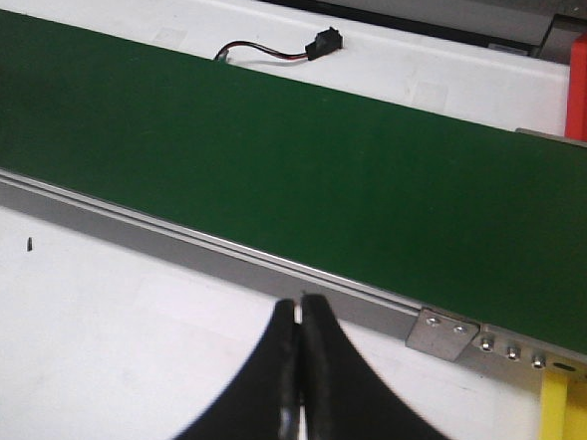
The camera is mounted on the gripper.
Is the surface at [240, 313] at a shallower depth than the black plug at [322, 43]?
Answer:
yep
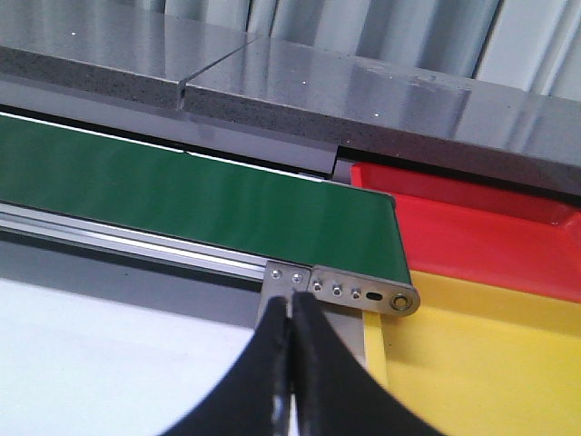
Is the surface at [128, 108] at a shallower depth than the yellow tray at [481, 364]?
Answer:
nope
